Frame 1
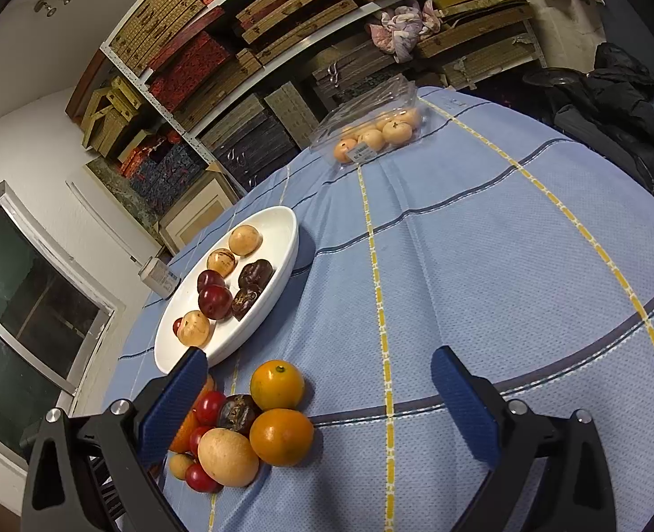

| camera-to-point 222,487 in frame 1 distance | 15.2 cm |
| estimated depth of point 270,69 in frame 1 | 102.4 cm |
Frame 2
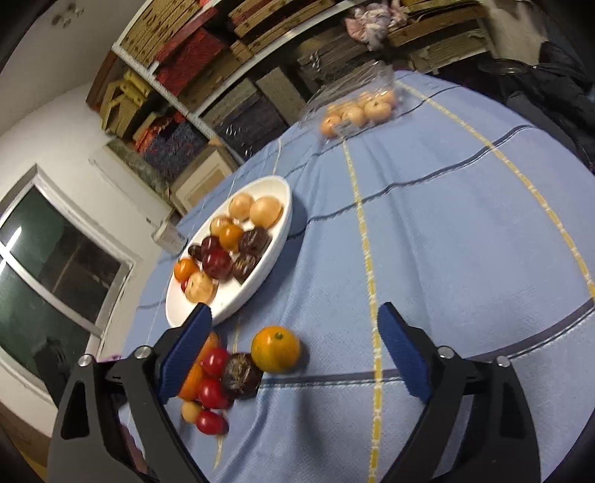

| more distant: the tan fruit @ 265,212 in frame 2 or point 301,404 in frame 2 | the tan fruit @ 265,212 in frame 2 |
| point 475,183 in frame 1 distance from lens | 21.5 cm |
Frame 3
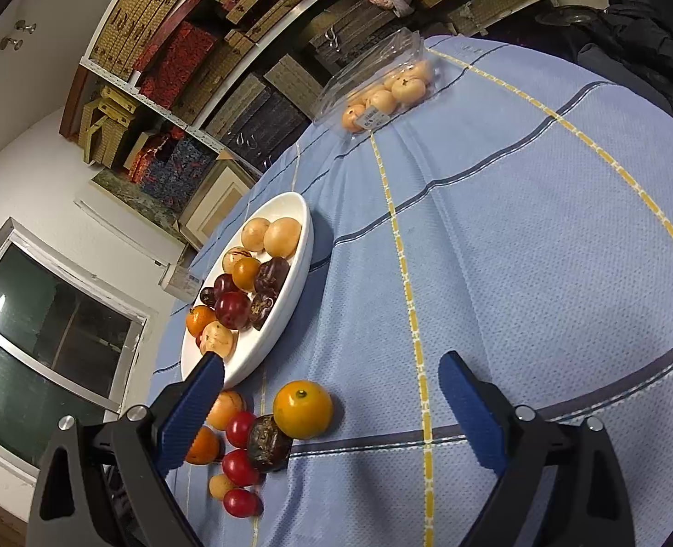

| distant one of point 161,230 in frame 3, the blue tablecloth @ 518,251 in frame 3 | point 161,230 in frame 3 |
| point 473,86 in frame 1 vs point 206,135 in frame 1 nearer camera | point 473,86 in frame 1 |
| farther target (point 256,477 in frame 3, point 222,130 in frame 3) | point 222,130 in frame 3 |
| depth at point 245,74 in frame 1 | 102.1 cm |
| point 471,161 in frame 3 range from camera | 18.3 cm |
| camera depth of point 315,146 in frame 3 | 46.8 cm |
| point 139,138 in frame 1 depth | 131.4 cm |
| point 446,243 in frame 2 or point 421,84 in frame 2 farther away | point 421,84 in frame 2 |
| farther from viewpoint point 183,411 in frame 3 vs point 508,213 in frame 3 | point 508,213 in frame 3 |
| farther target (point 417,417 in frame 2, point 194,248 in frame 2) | point 194,248 in frame 2 |
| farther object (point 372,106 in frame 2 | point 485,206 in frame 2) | point 372,106 in frame 2 |
